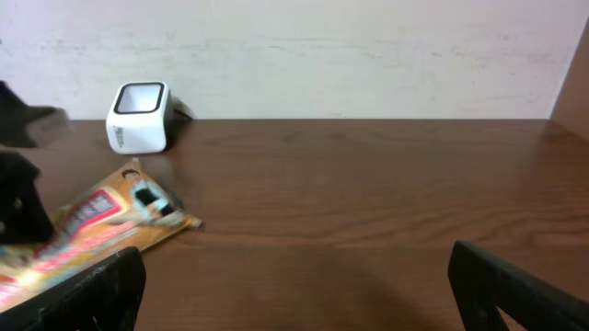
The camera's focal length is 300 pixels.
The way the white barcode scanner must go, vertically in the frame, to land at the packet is down.
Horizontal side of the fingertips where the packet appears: left
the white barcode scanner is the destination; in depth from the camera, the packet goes farther
